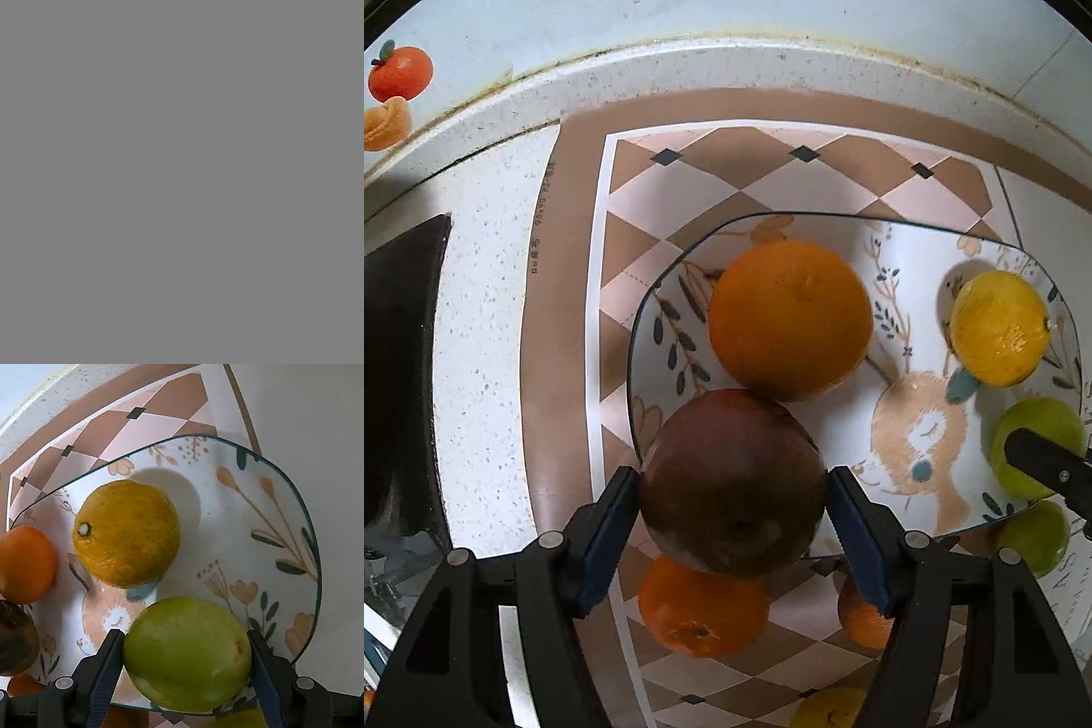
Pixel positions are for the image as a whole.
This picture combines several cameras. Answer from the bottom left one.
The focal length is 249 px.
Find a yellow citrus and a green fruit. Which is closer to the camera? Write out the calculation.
Yellow citrus: pixel (127, 533), depth ≈ 10.5 cm
Green fruit: pixel (184, 659), depth ≈ 8.3 cm
Comparison: 8.3 < 10.5
Closer to the camera: green fruit
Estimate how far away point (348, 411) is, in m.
0.110
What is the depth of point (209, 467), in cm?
12.9
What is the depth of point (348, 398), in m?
0.109
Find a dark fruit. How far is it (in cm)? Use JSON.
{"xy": [4, 631], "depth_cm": 14.1}
